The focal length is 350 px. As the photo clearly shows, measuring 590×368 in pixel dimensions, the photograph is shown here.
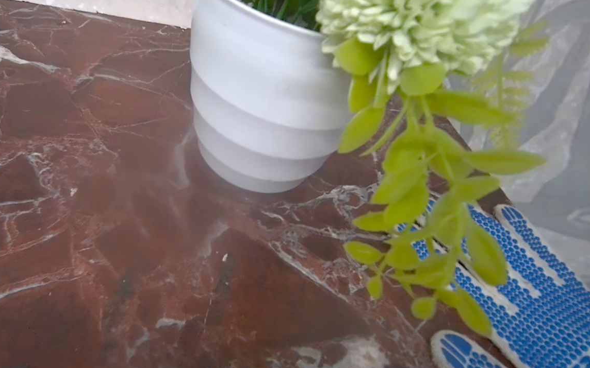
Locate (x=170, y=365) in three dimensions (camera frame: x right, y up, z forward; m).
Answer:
(-0.058, -0.080, 0.154)

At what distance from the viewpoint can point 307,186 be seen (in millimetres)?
266

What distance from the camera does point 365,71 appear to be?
0.447ft

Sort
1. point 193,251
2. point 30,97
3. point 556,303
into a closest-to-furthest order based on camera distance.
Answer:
1. point 193,251
2. point 30,97
3. point 556,303

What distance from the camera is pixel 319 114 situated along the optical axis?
0.186 metres

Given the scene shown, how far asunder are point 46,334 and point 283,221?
0.489 feet

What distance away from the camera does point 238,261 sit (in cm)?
20.4

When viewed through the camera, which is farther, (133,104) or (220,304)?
(133,104)

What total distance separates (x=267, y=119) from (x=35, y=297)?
0.145m

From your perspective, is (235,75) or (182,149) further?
(182,149)

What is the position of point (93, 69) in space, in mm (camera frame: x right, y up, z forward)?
(-174, 94, 271)

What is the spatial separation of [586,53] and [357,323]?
1.047 feet

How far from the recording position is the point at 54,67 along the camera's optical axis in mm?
255

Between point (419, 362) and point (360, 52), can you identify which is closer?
point (360, 52)

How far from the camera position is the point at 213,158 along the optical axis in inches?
9.06

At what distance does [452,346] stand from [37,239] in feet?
0.762

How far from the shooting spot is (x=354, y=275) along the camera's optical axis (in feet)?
0.751

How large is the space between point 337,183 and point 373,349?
0.114 meters

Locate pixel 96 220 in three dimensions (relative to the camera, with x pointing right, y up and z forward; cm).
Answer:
(-11.6, -2.0, 18.4)

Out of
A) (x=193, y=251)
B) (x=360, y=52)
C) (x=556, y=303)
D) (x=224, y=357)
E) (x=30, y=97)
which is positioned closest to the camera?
(x=360, y=52)

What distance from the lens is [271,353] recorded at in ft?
0.583

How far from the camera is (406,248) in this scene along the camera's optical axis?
0.131 meters
